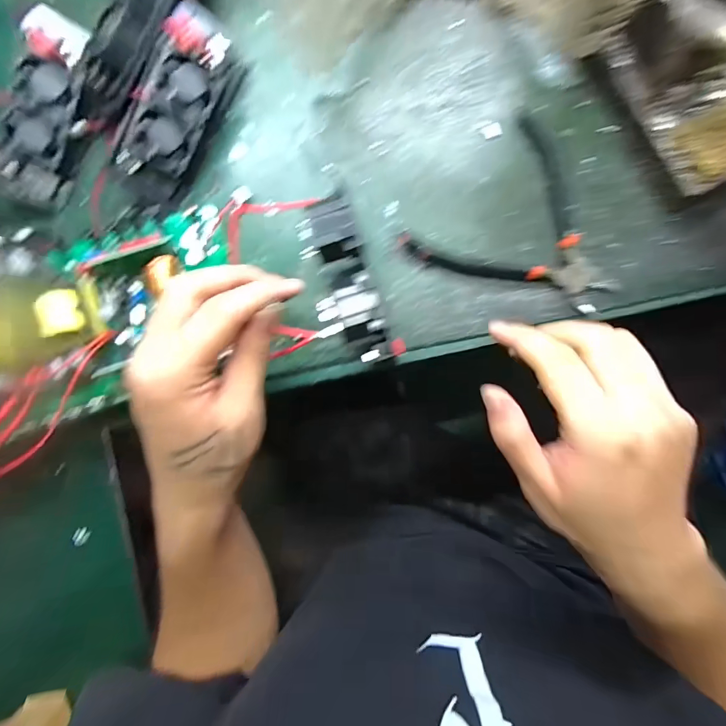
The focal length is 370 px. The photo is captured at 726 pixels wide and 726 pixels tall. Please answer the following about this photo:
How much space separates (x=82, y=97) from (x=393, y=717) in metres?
0.480

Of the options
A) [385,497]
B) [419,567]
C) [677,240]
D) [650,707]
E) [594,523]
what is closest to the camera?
[594,523]

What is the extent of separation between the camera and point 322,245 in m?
0.249

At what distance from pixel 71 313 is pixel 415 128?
28.9 centimetres

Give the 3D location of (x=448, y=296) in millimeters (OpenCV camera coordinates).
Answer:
(64, -51, 287)

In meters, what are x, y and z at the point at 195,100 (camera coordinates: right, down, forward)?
(-0.127, -0.198, 0.275)

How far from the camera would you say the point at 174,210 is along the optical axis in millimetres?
302

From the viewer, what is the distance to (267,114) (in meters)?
0.301

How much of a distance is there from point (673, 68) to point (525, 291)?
0.158 metres

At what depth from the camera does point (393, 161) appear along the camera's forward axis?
0.959ft

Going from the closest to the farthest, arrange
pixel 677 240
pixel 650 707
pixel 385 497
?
pixel 650 707 < pixel 677 240 < pixel 385 497

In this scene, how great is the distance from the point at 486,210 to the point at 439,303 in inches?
3.06

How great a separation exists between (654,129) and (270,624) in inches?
18.46

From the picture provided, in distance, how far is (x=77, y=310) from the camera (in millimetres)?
254

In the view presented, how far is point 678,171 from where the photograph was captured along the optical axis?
0.260m

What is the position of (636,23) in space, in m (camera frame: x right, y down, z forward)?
(0.169, -0.211, 0.238)

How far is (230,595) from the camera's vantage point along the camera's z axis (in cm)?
25.8

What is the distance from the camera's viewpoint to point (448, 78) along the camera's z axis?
289 millimetres

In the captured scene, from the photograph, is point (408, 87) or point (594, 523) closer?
point (594, 523)

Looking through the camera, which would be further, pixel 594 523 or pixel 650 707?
pixel 650 707

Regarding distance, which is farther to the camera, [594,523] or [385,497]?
[385,497]

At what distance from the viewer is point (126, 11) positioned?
25.6 cm

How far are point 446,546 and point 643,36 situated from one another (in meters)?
0.411
